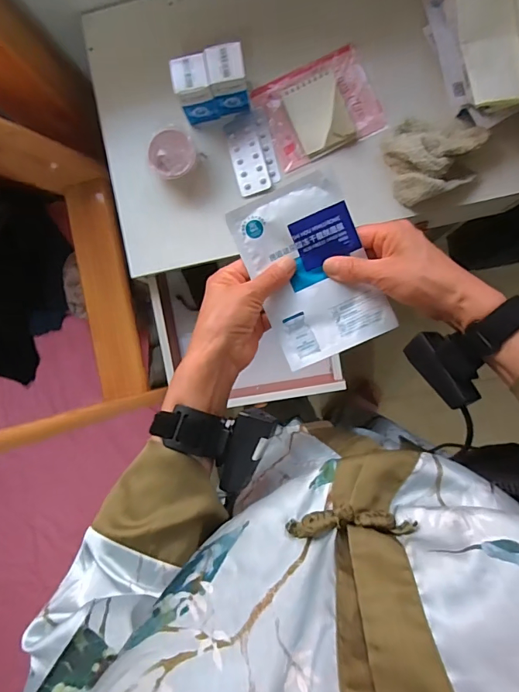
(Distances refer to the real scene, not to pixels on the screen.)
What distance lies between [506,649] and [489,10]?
2.169 feet

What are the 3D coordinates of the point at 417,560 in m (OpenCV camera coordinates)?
(0.094, 0.127, 0.257)

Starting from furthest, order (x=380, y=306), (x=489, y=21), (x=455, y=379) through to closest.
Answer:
1. (x=489, y=21)
2. (x=380, y=306)
3. (x=455, y=379)

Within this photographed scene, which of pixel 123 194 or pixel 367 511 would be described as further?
pixel 123 194

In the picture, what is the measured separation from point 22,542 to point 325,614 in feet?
3.27

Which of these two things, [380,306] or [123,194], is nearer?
[380,306]

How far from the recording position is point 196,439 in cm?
35.3

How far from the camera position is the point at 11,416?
3.103ft

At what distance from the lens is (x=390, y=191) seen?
23.52 inches

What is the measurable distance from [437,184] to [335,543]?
47.6cm

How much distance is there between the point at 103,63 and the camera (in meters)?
0.60

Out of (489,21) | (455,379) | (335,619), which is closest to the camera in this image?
(335,619)

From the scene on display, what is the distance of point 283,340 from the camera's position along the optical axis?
412 mm

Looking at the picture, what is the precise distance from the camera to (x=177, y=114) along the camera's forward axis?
0.63m

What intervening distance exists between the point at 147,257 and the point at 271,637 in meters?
0.53

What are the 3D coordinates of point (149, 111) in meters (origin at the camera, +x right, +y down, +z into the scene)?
(-0.160, -0.340, 0.628)

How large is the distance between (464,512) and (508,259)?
930 mm

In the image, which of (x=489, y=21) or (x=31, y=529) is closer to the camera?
(x=489, y=21)

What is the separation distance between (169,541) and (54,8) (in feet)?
2.49

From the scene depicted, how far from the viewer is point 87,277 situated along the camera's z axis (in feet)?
2.29

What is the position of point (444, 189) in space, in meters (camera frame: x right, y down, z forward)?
(0.239, -0.203, 0.562)

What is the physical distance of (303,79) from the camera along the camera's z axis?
0.60 metres

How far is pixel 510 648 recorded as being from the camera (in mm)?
214
